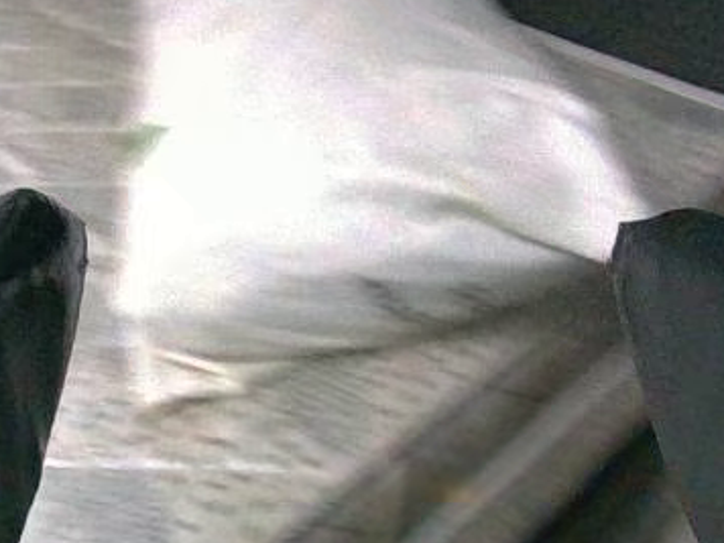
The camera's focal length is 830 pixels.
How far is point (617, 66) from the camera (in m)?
0.826
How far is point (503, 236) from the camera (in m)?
0.492
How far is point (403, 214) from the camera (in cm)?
49.4
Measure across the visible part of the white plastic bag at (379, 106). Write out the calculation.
Actual size: about 30.0 cm
Edge pixels: (132, 178), (546, 58)
Apparent size = sqrt((546 - 132)^2 + (178 - 58)^2) = 431 px
